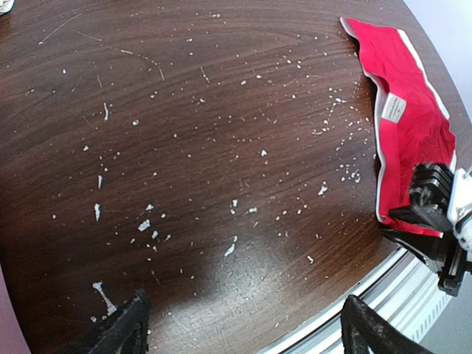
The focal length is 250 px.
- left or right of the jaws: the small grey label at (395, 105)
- right
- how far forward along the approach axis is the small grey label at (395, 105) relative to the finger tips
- 8.3 inches
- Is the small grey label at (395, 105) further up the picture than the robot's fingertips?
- yes
